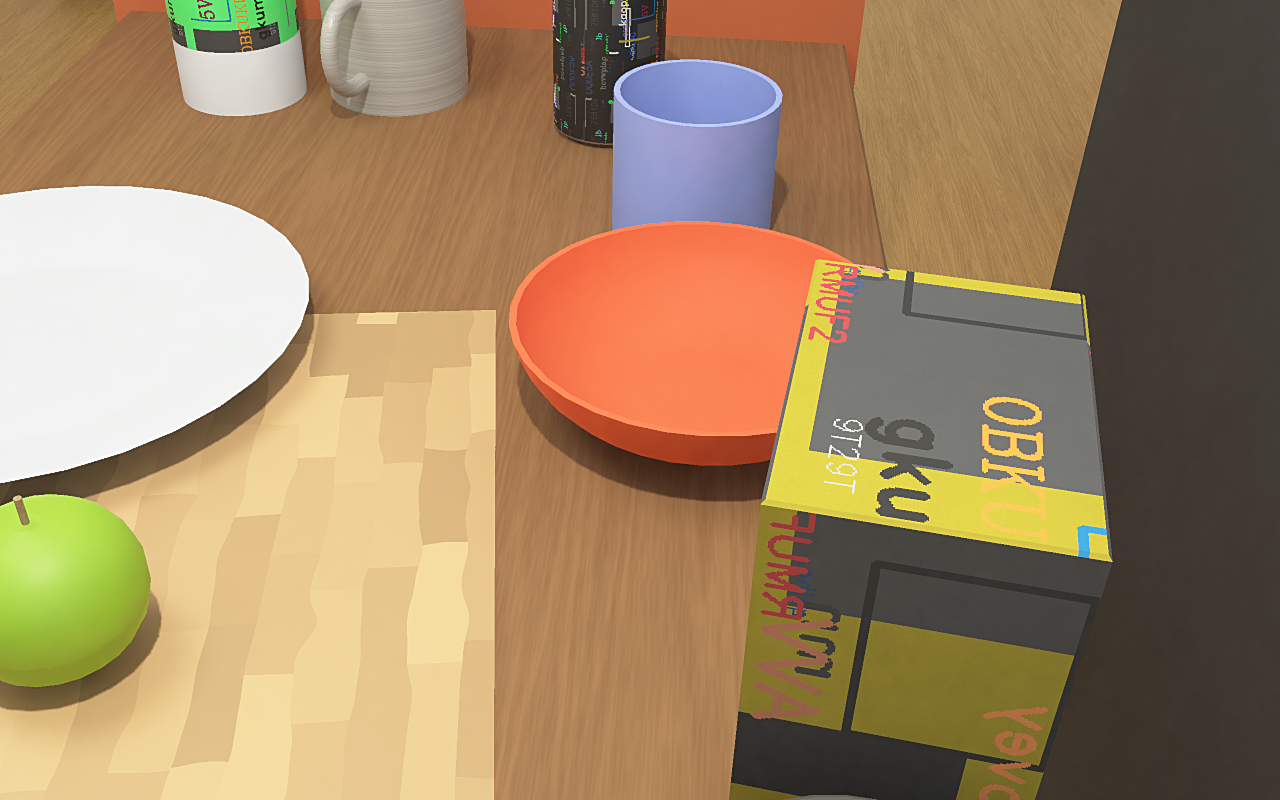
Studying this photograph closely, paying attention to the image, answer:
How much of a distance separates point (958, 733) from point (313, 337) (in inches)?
16.32

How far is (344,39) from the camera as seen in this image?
0.781 meters

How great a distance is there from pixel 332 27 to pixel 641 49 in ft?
0.578

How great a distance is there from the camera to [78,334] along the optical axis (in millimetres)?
592

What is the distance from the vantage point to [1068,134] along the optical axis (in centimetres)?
236.3

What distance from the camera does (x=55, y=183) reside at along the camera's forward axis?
719 millimetres

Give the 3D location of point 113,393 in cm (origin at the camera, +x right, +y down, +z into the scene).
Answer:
(-22.5, -0.3, 55.7)

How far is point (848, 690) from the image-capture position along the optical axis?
0.262 m

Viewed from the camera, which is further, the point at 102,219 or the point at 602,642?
the point at 102,219

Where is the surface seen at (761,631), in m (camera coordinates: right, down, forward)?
(0.024, 0.046, 0.257)

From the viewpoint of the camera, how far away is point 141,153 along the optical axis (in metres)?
0.752

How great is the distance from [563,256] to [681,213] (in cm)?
8.5

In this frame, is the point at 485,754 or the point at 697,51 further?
the point at 697,51

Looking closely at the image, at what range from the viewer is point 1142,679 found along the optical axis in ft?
2.632

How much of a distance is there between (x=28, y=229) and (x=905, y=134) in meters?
1.906

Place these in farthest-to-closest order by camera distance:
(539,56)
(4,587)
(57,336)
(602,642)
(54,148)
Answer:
(539,56), (54,148), (57,336), (602,642), (4,587)

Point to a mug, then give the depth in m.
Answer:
(694,155), 0.625 m

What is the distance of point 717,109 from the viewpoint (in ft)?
2.279
